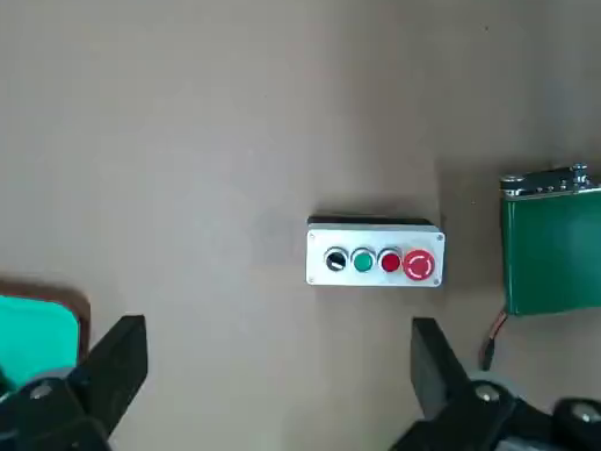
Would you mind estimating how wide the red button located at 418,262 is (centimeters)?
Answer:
Approximately 4 centimeters.
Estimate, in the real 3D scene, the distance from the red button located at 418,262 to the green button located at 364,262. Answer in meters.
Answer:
Straight line: 0.06 meters.
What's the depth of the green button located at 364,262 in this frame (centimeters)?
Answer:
It's about 55 centimeters away.
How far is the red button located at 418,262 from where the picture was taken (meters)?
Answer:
0.54 meters, roughly.
